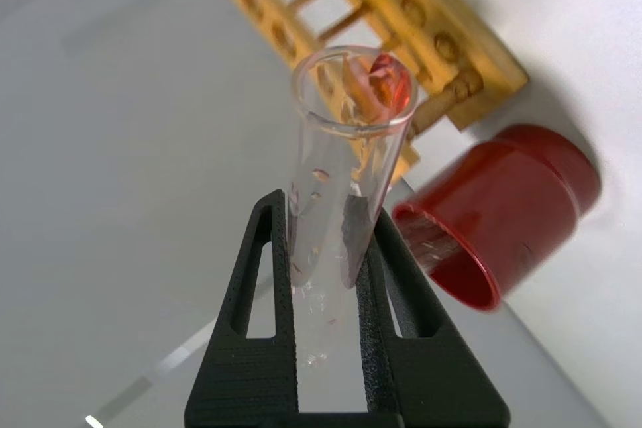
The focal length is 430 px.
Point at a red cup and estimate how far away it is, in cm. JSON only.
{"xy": [494, 213], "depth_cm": 22.0}
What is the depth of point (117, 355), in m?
0.414
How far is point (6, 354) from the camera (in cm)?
41.0
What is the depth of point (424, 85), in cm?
28.6
